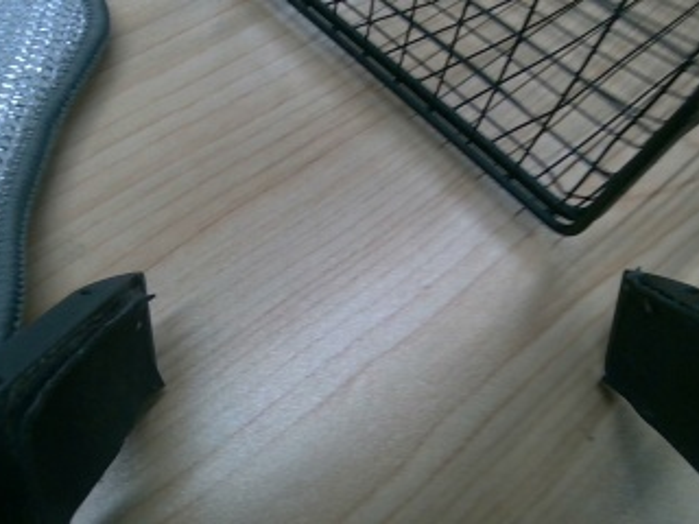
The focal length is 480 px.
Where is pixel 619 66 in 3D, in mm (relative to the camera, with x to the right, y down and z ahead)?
(80, -58, 144)

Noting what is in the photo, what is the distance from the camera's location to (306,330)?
0.102 metres

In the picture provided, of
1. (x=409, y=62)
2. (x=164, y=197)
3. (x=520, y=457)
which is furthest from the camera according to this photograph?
(x=409, y=62)

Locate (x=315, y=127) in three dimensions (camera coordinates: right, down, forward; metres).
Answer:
(-0.009, -0.036, 0.128)

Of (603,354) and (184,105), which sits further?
(184,105)

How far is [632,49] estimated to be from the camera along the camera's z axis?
0.148 m

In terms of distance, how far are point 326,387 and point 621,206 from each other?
87 millimetres

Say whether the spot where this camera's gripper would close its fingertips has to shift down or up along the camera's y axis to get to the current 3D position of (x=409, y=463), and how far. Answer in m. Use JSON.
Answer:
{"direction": "down", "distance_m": 0.031}

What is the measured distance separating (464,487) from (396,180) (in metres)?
0.072

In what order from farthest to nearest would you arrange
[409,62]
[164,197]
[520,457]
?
[409,62]
[164,197]
[520,457]

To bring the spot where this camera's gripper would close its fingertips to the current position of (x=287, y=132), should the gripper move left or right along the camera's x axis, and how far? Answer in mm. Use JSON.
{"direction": "left", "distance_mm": 22}

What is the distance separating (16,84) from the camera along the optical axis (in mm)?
117

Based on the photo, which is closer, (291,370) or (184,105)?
(291,370)

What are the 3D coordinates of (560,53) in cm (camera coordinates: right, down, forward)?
(6.4, -6.3, 14.5)

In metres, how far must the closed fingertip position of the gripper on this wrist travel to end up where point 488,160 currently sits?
0.046

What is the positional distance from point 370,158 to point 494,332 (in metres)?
0.054

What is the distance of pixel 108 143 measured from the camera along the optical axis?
0.399ft

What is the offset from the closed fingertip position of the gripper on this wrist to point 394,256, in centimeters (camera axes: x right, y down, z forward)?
(0.5, -0.9, -0.2)

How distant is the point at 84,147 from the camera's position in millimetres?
121

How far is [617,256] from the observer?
0.115m

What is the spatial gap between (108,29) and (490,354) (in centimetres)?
13.5

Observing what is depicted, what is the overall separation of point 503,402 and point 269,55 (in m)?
0.113

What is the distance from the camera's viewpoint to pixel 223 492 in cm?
8.7

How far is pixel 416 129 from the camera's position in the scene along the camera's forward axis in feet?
0.424

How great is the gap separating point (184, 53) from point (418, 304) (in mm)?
101

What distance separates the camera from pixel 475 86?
0.137 m
